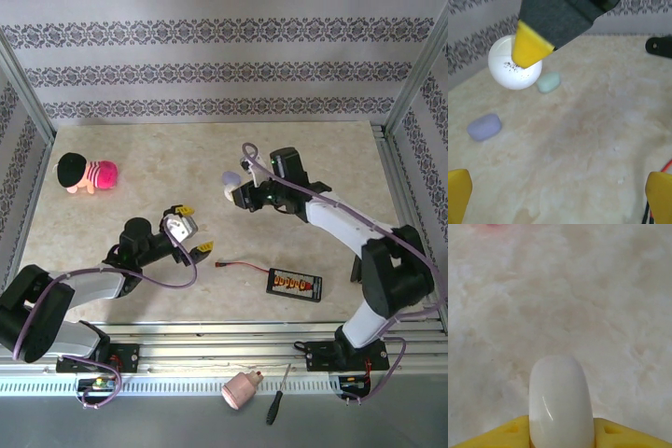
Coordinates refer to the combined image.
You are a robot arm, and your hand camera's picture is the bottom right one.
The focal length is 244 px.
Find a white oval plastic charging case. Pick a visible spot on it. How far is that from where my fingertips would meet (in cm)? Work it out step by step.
Where the fingertips would meet: at (563, 428), depth ≈ 9.4 cm
White oval plastic charging case: at (558, 399), depth ≈ 7.1 cm
Ahead = object depth − fingertip depth = 7.1 − 9.4 = -2.3 cm
Right of the fingertips ≈ -0.2 cm
Down from the fingertips ≈ -1.7 cm
Straight-line distance = √(ahead² + right² + down²) = √((-2.3)² + (-0.2)² + (-1.7)²) = 2.9 cm
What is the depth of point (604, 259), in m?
0.311
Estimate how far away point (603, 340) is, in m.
0.265
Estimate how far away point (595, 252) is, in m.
0.321
